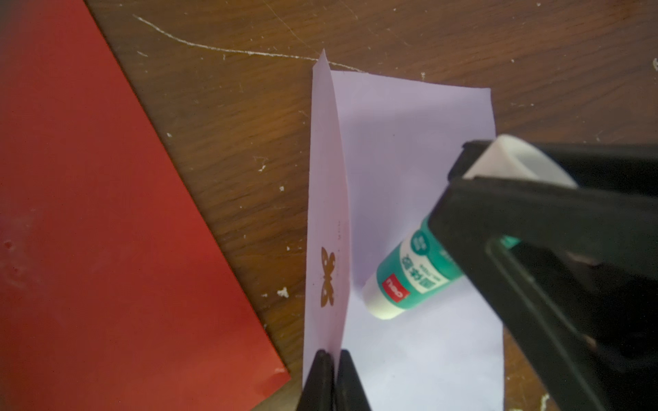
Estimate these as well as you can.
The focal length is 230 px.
Q: What's the distance from my viewpoint to point 99,59 in millimeters?
A: 111
Q: Would point 590,14 be more than 310 mm from the camera in this shot?
A: No.
Q: depth from camera for point 256,276
(Unit: millimeters)
A: 116
Q: how far between point 441,129 and point 88,74
(Unit: millimeters)
A: 186
Q: How far would I have to move to get from point 99,59 to point 184,66 in a straight line in millimeters?
A: 36
Q: is point 441,129 further away than 200 mm from cam
A: No.
Q: Can you tell how far point 88,74 is from the camera in millimeters?
A: 110
